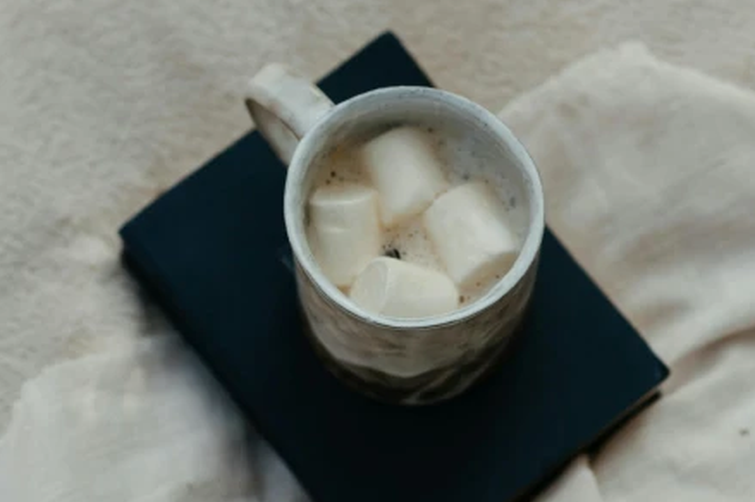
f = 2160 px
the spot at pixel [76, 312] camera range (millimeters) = 858
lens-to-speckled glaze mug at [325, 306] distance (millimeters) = 742
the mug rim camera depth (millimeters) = 752
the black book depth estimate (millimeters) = 816
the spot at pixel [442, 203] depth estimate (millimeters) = 751
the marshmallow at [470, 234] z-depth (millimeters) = 743
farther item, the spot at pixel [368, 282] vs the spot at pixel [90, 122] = spot at pixel [90, 122]
